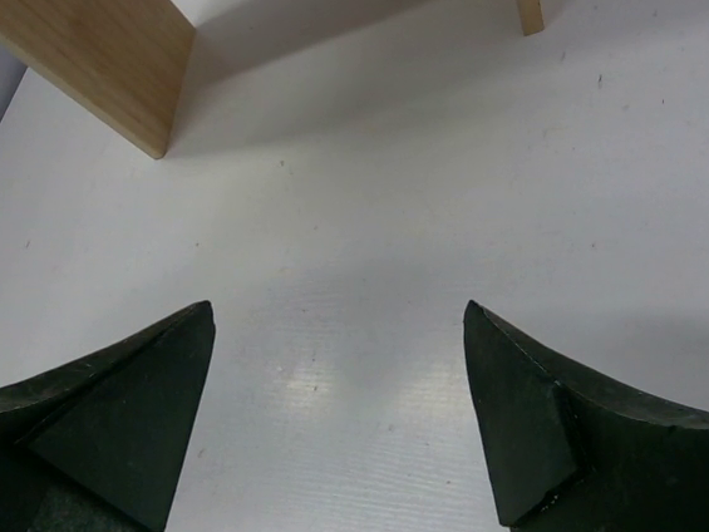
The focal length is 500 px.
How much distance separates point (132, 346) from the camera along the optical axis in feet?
0.353

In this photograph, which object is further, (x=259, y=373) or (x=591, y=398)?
(x=259, y=373)

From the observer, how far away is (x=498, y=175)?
1.085 ft

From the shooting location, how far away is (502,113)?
348mm

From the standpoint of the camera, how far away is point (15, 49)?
1.267 feet

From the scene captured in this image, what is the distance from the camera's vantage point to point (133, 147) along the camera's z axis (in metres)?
0.544

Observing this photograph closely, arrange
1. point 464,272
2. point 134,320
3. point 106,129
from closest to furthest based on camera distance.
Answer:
point 464,272
point 134,320
point 106,129

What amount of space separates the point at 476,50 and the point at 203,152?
0.270 metres

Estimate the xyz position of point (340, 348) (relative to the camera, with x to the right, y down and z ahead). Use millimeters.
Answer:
(-9, 55, 332)

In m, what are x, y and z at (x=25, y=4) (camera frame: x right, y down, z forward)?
(-0.268, -0.213, 0.392)

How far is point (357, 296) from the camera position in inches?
13.49

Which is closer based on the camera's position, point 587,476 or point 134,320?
point 587,476

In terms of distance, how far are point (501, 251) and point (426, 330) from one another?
6.8cm

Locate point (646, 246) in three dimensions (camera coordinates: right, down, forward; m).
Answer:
(0.163, -0.011, 0.273)

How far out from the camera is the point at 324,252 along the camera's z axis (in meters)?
0.369

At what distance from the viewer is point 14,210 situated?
61.2cm

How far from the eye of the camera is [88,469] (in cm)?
8.4

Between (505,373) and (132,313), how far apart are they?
1.321ft

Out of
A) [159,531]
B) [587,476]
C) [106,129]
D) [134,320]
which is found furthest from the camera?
[106,129]

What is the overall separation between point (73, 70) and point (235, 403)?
326 mm

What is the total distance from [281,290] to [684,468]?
1.104ft

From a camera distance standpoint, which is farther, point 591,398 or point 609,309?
point 609,309

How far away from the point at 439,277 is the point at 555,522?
9.57 inches
